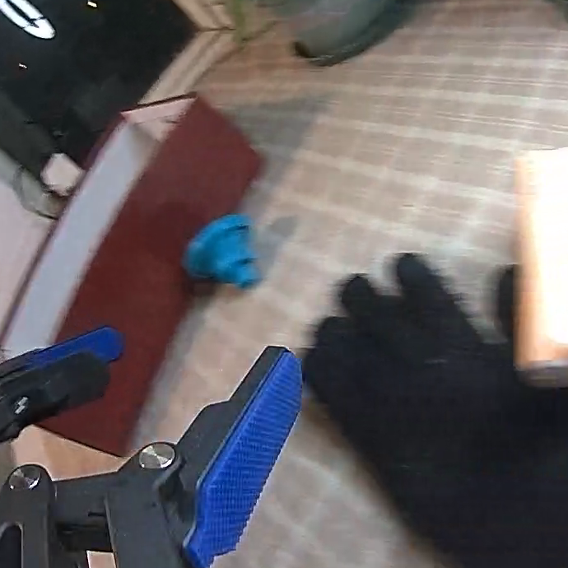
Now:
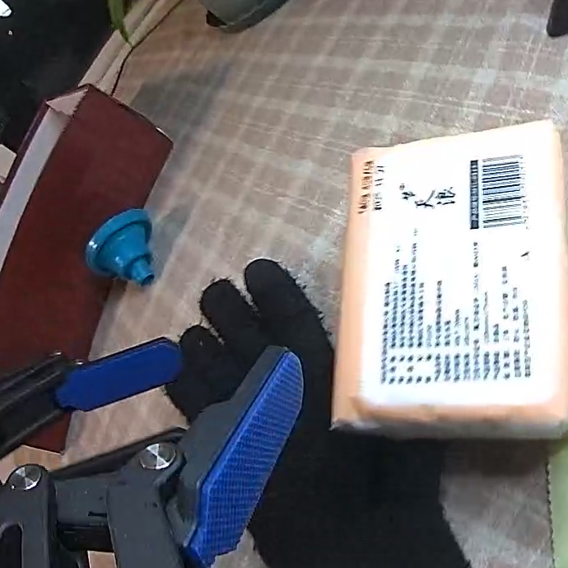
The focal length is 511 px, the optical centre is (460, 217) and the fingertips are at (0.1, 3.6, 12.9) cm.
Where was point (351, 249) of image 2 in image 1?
[527, 228]
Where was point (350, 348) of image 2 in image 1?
[541, 302]
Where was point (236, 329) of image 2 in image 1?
[376, 317]
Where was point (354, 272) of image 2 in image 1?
[539, 244]
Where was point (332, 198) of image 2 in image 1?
[465, 206]
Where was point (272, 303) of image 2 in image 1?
[419, 291]
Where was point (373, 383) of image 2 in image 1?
[567, 328]
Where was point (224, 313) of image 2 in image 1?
[365, 303]
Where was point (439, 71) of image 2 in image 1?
[551, 104]
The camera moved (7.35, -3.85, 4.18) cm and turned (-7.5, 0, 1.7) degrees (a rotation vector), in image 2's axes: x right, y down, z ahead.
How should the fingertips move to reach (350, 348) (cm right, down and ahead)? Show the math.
In image 1: (541, 302)
Lens distortion: small
Corrected for the turn = (541, 302) rotated by (7.5, 0, -1.7) degrees = (541, 232)
Parallax in x = 541 - 350 = 191 px
Pixels from centre = 541 - 460 = 81 px
Depth = (focal length * move right - pixels from centre * move ahead) / parallax = (511 * 7.35 - 81 * 4.18) / 191 = (3755.85 - 338.58) / 191 = 3417.27 / 191 = 17.9 cm
Right of the camera: about -4.0 cm
Down from the camera: about 4.8 cm
From the fingertips = (right, down, depth) - fingertips = (-4.0, 4.8, 17.9) - (0.1, 3.6, 12.9) = (-4.1, 1.2, 5.0) cm
Would closing now pinch that exact spot? no
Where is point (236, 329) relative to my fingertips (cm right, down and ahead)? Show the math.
In image 1: (376, 317)
Lens distortion: too large to triangulate
Depth by eye: about 24.7 cm
Right of the camera: about -11.9 cm
Down from the camera: about 5.9 cm
From the fingertips = (right, down, depth) - fingertips = (-11.9, 5.9, 24.7) - (0.1, 3.6, 12.9) = (-12.0, 2.3, 11.8) cm
Would closing now pinch that exact spot? no
